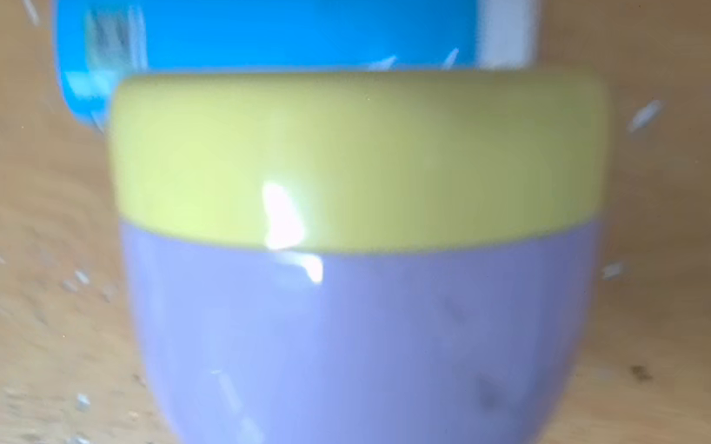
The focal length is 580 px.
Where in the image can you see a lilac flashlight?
(360, 367)

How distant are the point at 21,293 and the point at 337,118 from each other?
0.520 feet

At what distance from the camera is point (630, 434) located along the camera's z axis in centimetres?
18.3

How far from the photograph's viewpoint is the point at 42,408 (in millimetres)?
170

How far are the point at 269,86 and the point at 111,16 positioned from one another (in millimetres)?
117

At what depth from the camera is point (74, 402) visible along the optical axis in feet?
0.562

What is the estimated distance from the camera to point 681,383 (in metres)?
0.185

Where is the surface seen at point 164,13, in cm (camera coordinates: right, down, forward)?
(-4.8, -4.7, 15.2)

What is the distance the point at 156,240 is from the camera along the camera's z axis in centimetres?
6.0

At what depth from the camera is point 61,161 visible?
176mm

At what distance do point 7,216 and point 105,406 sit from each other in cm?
6.0

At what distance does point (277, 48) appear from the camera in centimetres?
15.0

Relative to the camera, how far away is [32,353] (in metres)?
0.171

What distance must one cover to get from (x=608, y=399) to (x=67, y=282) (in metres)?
0.172

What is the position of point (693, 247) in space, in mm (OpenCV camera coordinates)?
(107, 9, 188)
